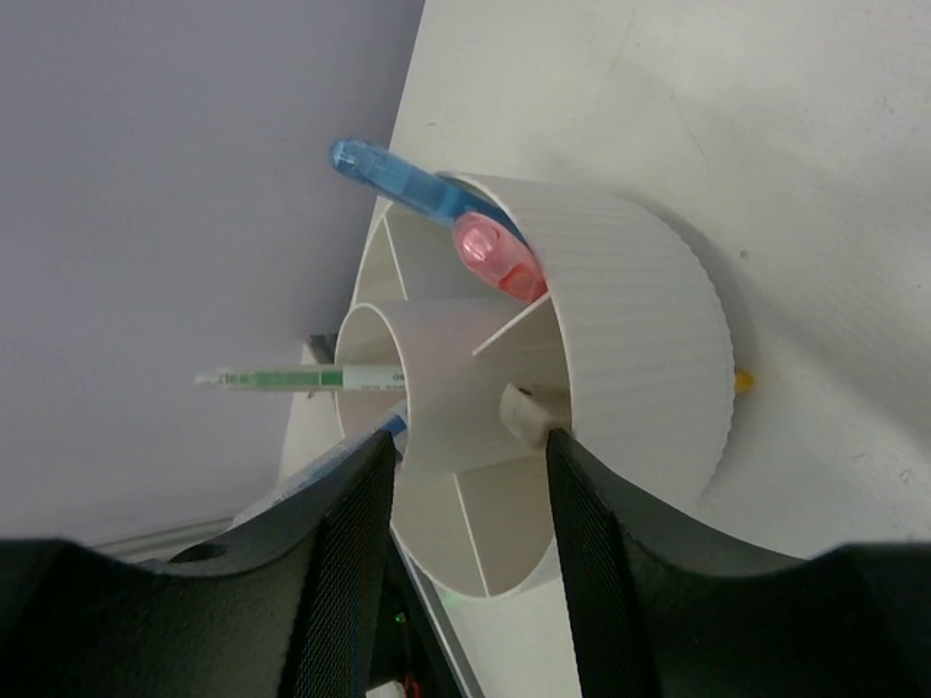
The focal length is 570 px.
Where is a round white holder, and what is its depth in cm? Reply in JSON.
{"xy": [629, 330], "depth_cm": 15.6}
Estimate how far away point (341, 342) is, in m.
0.21
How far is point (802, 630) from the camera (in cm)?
3.9
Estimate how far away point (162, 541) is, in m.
0.69
